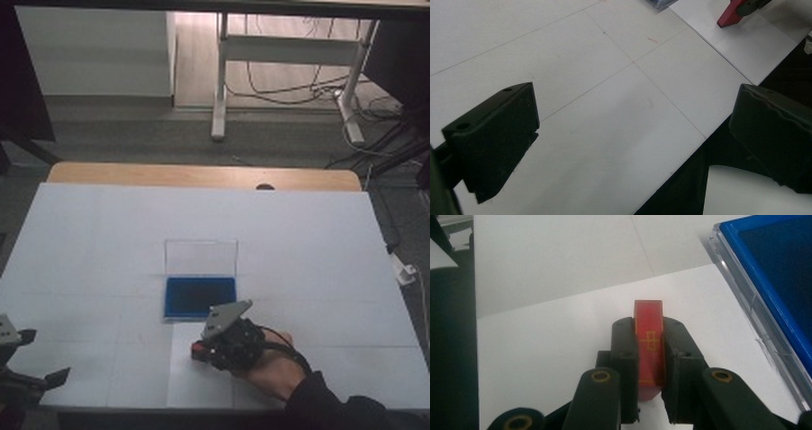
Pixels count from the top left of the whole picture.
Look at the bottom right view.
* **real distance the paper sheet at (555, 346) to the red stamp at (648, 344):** 6.3 cm
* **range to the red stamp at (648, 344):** 8.9 cm
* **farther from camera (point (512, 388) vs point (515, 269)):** point (515, 269)
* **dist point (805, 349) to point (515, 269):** 16.5 cm
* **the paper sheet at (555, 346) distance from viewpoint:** 13.3 cm
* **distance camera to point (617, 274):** 15.2 cm
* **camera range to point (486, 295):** 14.8 cm
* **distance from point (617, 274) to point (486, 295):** 8.0 cm
